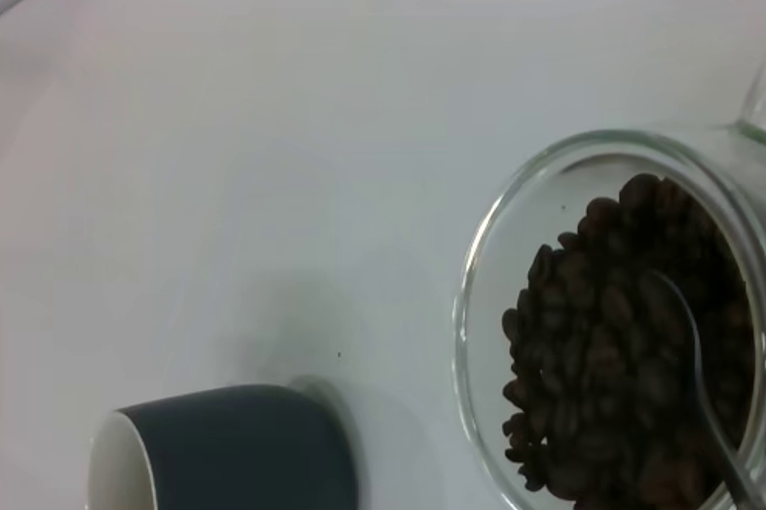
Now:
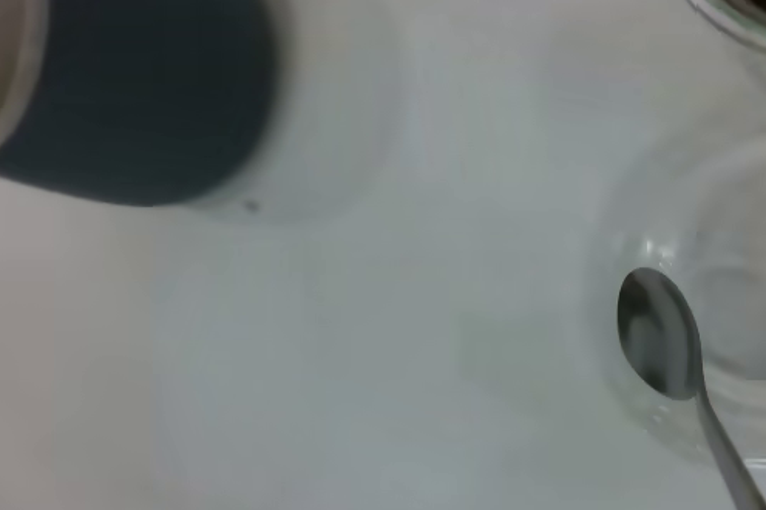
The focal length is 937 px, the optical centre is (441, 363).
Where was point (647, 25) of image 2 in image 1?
hidden
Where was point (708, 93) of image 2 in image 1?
hidden
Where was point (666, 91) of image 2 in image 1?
hidden
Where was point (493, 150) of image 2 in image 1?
out of view
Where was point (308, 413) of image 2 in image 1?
out of view
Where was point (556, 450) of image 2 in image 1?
out of view
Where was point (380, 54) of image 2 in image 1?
[420, 444]
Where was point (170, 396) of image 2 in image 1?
out of view
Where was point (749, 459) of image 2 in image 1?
out of view
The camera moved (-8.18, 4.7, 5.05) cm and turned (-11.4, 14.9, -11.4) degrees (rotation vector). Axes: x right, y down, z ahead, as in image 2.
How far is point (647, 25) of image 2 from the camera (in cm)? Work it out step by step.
In image 1: hidden, so can't triangulate
Depth by eye ~ 24.8 cm
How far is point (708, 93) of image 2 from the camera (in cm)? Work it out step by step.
In image 1: hidden, so can't triangulate
Depth by eye ~ 23.8 cm
